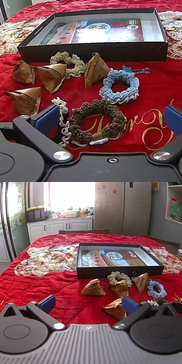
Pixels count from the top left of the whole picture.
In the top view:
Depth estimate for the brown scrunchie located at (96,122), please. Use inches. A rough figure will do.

That's 9 inches.

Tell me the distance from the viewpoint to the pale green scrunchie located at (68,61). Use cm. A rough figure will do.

Somewhere near 33 centimetres.

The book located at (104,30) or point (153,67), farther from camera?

The book located at (104,30) is farther.

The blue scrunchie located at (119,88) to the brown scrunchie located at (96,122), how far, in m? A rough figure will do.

Around 0.07 metres, point to point.

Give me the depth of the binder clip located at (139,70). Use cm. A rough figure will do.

29 centimetres from the camera.

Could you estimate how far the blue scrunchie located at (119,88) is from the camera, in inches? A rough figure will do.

Maybe 11 inches.

